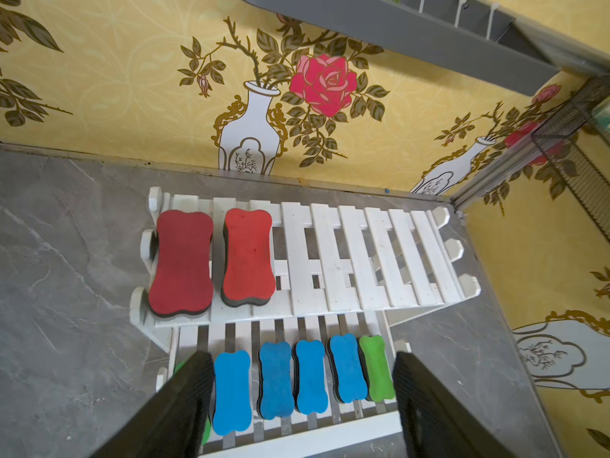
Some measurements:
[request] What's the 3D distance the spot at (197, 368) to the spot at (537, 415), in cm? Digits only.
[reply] 76.8
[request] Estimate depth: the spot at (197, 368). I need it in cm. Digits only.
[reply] 8.8
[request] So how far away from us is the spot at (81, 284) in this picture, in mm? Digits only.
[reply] 401
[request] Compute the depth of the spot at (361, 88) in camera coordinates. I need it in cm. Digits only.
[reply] 48.1
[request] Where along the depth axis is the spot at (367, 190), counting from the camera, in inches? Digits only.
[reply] 28.1
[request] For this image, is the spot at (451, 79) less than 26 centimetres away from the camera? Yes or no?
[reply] no
